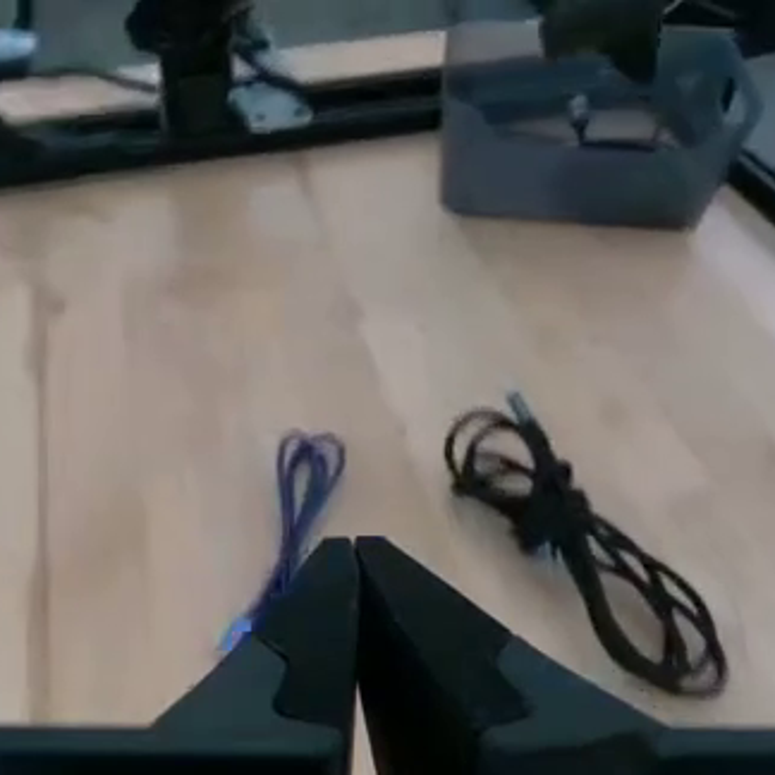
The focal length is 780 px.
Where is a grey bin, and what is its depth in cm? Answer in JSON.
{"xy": [639, 180], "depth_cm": 48.1}
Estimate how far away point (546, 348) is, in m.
0.438
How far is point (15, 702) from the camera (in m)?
0.313
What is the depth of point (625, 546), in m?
0.329
